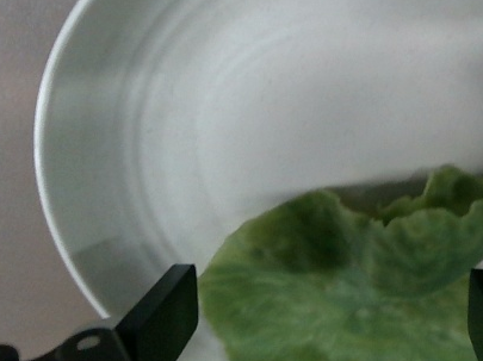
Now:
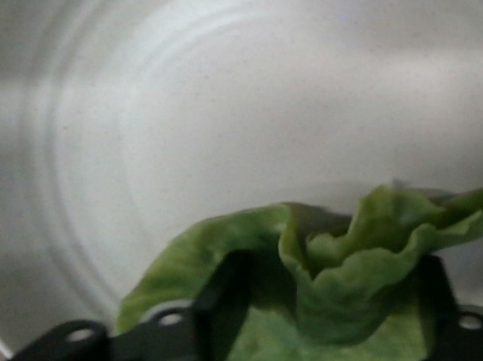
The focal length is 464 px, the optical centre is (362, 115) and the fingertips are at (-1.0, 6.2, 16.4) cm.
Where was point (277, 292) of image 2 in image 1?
[336, 266]
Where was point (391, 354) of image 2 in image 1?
[441, 316]
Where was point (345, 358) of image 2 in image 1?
[397, 321]
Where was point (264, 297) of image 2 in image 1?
[324, 271]
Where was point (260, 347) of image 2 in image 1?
[321, 314]
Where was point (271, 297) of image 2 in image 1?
[331, 270]
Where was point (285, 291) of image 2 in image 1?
[344, 263]
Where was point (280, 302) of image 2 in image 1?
[341, 271]
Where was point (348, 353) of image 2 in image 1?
[401, 315]
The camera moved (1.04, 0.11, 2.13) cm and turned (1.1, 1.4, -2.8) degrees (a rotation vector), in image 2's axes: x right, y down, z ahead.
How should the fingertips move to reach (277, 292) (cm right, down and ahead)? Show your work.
Same point in image 1: (336, 266)
Lens distortion: small
With the camera's turn undone = (336, 266) rotated by (-1.1, -1.4, 2.8) degrees = (317, 274)
Disparity in x = 317 − 277 = 40 px
Pixels from centre = 317 − 362 = -45 px
Depth = (focal length × move right − pixels from centre × move ahead) ÷ disparity = (464 × 1.04 − (-45) × 2.13) ÷ 40 = (482.56 − (-95.85)) ÷ 40 = 578.41 ÷ 40 = 14.5 cm
Right of the camera = (x − centre x) × depth ÷ focal length = (277 − 362) × 14.5 ÷ 464 = -2.7 cm
Down from the camera = (y − centre y) × depth ÷ focal length = (292 − 115) × 14.5 ÷ 464 = 5.5 cm
Offset = (right, down, depth) − fingertips = (-2.7, 5.5, 14.5) − (-1.0, 6.2, 16.4) = (-1.7, -0.7, -1.9) cm
Between the fingers? yes
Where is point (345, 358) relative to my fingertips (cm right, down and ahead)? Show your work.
Same point in image 1: (397, 321)
Lens distortion: small
With the camera's turn undone = (397, 321) rotated by (-1.1, -1.4, 2.8) degrees = (375, 333)
Disparity in x = 375 − 345 = 30 px
Pixels from centre = 375 − 362 = 13 px
Depth = (focal length × move right − pixels from centre × move ahead) ÷ disparity = (464 × 1.04 − 13 × 2.13) ÷ 30 = (482.56 − 27.69) ÷ 30 = 454.87 ÷ 30 = 15.2 cm
Right of the camera = (x − centre x) × depth ÷ focal length = (345 − 362) × 15.2 ÷ 464 = -0.6 cm
Down from the camera = (y − centre y) × depth ÷ focal length = (358 − 115) × 15.2 ÷ 464 = 8.0 cm
Offset = (right, down, depth) − fingertips = (-0.6, 8.0, 15.2) − (-1.0, 6.2, 16.4) = (0.4, 1.8, -1.2) cm
Between the fingers? maybe
